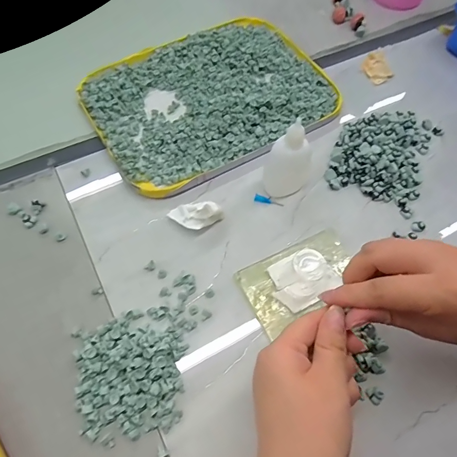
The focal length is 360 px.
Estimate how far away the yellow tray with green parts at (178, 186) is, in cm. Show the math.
Edge pixels: (103, 144), (308, 55)
True size ≈ 26.1 cm
Size in pixels = √((308 - 103)² + (144 - 55)²) = 223 px
Distance = focal length · true size / size in pixels = 360 · 26.1 / 223 = 42.1 cm
